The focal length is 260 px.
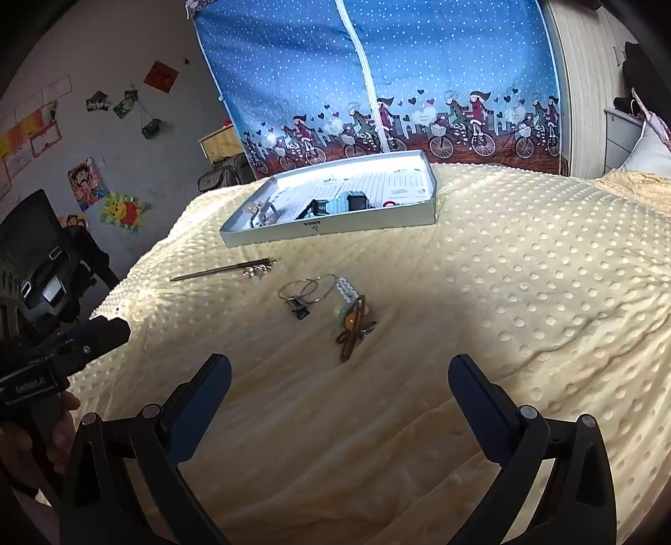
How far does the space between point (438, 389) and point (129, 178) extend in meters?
2.444

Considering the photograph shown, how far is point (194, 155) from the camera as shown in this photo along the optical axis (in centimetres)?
207.1

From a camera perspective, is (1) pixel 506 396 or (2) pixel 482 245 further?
(2) pixel 482 245

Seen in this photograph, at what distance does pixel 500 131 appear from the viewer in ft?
2.290

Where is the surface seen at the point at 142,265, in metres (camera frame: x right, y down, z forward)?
(-0.501, -0.047, 0.526)

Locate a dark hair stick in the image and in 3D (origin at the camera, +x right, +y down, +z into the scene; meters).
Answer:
[218, 270], at (-0.169, -0.019, 0.341)

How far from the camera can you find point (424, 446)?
124 millimetres

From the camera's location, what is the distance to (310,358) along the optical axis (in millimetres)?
204

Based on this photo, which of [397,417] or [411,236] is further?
[411,236]

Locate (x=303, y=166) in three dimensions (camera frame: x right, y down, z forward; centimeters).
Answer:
(-16.0, -56.1, 114.2)

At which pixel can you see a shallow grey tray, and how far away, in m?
(369, 220), 0.324 m

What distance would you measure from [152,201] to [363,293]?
2.336 meters

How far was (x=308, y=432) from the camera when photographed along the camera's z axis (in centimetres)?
14.8

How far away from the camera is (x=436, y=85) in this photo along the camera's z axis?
67.0cm

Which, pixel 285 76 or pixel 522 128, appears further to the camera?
pixel 285 76

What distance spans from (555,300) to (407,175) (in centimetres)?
35.1

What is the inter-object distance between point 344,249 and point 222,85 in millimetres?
1312

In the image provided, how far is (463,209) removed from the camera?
0.311m

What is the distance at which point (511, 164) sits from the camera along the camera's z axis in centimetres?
77.6

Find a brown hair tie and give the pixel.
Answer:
(355, 330)
